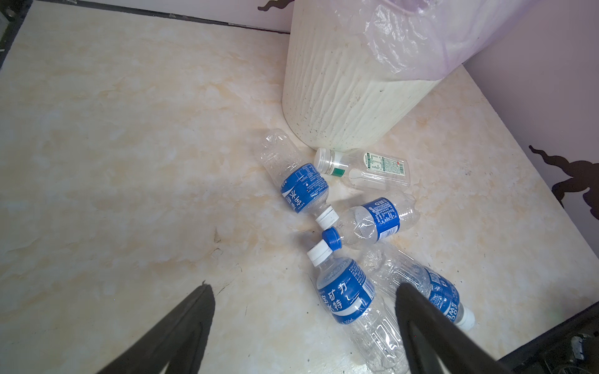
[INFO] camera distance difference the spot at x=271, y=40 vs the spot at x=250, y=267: 22 cm
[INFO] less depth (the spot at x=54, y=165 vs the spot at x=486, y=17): the spot at x=486, y=17
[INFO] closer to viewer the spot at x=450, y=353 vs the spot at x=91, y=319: the spot at x=450, y=353
